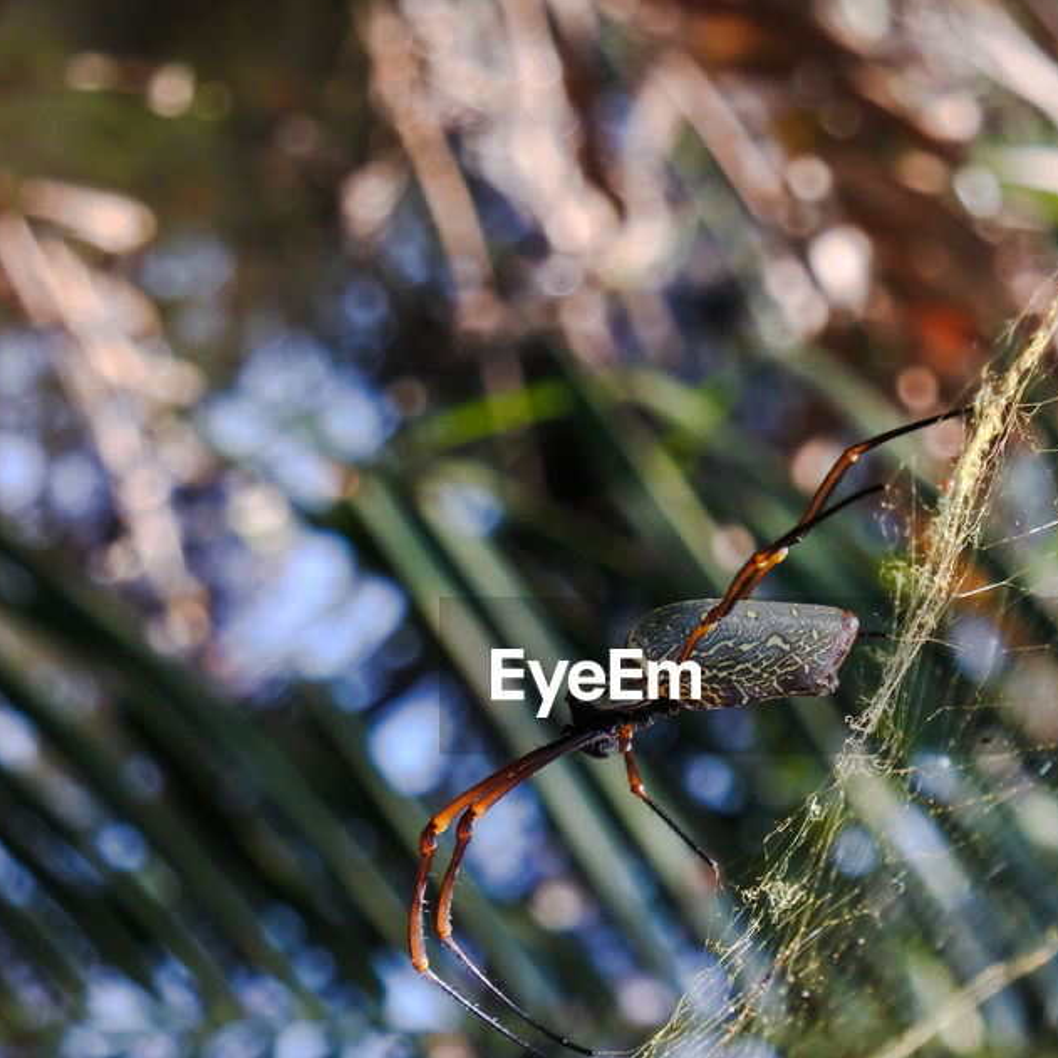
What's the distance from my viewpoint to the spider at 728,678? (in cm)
25.7
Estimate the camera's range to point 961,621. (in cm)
28.6
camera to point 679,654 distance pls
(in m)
0.259
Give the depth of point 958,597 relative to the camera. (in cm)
28.4
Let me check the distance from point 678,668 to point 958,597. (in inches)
1.8
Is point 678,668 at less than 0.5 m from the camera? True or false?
True.
